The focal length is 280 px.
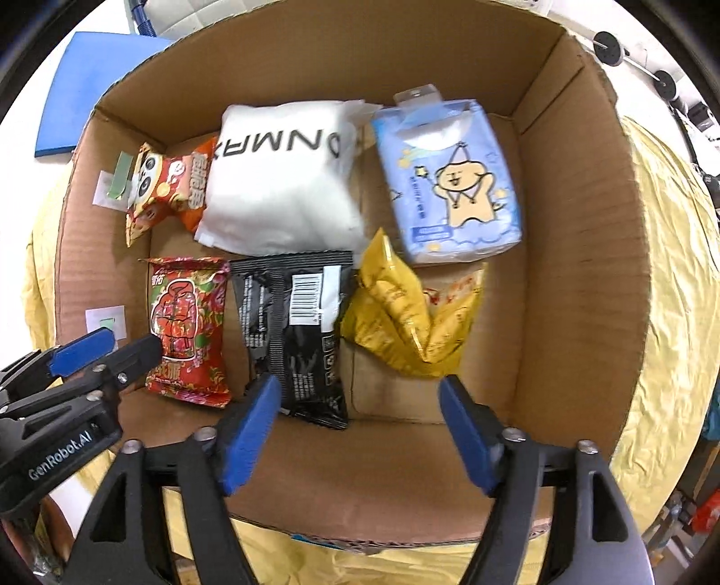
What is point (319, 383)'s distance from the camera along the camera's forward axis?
0.161m

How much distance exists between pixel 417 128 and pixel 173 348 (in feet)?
0.717

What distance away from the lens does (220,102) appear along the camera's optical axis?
143 mm

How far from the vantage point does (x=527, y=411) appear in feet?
0.535

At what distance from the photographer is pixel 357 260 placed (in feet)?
0.493

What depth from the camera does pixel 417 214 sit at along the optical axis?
5.46 inches

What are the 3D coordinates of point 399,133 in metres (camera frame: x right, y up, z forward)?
(0.024, 0.098, 0.134)

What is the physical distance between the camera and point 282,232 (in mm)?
140

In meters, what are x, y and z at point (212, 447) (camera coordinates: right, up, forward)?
(-0.044, -0.043, 0.068)

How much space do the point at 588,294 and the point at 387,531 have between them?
15.3 cm

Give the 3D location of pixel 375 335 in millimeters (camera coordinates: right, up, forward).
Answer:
(10, -17, 158)

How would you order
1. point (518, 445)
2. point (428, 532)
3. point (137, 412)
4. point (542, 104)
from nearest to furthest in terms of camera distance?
1. point (518, 445)
2. point (428, 532)
3. point (542, 104)
4. point (137, 412)

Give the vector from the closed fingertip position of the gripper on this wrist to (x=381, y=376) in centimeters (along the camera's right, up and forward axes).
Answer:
(1.5, -1.0, 5.0)

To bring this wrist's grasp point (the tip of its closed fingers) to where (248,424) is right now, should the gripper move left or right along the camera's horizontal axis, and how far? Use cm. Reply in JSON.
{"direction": "left", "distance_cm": 3.7}

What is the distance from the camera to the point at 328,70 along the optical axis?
12.4 cm

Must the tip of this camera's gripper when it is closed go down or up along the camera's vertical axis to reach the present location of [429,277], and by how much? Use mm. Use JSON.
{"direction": "up", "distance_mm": 54}

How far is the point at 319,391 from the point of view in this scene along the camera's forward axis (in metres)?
0.162

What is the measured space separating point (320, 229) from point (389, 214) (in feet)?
0.173

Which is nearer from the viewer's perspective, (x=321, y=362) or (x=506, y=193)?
(x=506, y=193)

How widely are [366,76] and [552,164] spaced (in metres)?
0.132

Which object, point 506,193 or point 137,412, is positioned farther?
point 137,412

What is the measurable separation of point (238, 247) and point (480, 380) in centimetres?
18.0

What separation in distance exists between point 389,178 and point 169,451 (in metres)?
0.160

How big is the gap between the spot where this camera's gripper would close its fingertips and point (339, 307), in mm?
46

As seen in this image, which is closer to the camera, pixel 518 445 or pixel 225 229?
pixel 518 445

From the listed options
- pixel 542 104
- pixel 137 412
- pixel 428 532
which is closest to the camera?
pixel 428 532

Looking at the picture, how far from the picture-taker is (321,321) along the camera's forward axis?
15.6 cm
